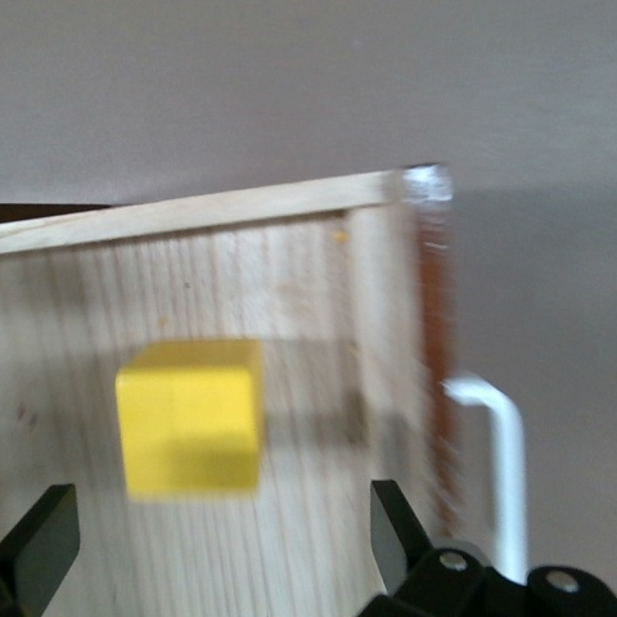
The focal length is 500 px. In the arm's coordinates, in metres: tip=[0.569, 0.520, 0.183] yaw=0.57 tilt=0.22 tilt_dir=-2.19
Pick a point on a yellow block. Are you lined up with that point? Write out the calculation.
Yellow block: at (192, 417)
Going straight down, the gripper lands at: (230, 478)
Error right in the picture: about -0.013 m
Error up in the picture: about 0.022 m
Picture right, in the arm's axes = (cos(yaw), sin(yaw)) = (cos(0.57), sin(0.57)) = (0.842, 0.540)
Picture up, in the arm's axes = (-sin(yaw), cos(yaw)) = (-0.540, 0.842)
Move = error right * picture right + error up * picture up = -0.013 * (0.842, 0.540) + 0.022 * (-0.540, 0.842) = (-0.023, 0.012) m
New position = tip + move = (0.569, 0.520) + (-0.023, 0.012) = (0.546, 0.532) m
Distance to move = sqrt((-0.023)^2 + 0.012^2) = 0.026 m
Lined up (within 0.02 m)? 0.026 >= 0.02, so no
